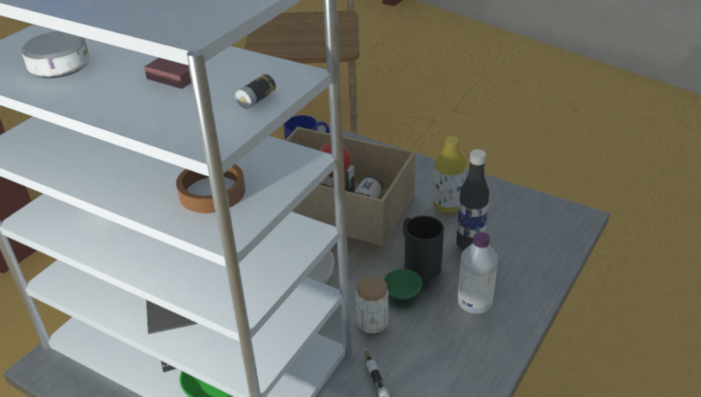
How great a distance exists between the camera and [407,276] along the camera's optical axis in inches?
57.61

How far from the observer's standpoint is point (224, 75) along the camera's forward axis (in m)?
0.981

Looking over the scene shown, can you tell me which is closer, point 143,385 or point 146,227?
point 146,227

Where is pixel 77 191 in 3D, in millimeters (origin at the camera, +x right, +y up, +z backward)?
(-385, 10, -1016)

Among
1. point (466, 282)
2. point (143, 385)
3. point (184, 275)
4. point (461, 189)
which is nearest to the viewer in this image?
point (184, 275)

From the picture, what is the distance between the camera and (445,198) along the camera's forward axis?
1.624m

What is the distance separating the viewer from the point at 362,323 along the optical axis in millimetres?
1352

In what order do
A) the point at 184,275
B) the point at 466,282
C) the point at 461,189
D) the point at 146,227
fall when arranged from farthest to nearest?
the point at 461,189
the point at 466,282
the point at 184,275
the point at 146,227

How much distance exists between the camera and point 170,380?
4.166ft

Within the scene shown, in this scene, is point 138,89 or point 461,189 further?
point 461,189

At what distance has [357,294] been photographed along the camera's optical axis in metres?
1.331

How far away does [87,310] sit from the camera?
1219 millimetres

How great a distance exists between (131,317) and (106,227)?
158 millimetres

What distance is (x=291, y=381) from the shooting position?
1260 mm

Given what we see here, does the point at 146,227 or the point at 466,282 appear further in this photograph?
the point at 466,282

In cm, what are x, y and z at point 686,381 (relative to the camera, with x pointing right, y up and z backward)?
(93.8, -51.1, -201.4)

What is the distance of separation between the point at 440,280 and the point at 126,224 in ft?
2.324

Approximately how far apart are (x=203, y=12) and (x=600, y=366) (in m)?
1.685

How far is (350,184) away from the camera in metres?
1.682

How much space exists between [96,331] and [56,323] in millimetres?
1007

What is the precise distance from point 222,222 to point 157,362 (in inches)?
22.39

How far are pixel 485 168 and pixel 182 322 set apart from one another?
1894mm

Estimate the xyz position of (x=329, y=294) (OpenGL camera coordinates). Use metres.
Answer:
(-0.036, -0.164, -1.231)
